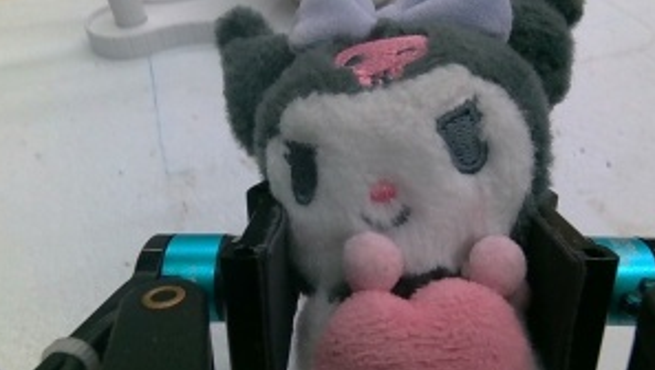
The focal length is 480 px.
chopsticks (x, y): not in this picture
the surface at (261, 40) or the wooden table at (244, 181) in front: no wooden table in view
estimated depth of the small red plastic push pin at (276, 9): no small red plastic push pin in view
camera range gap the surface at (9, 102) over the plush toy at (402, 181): 20.5 centimetres
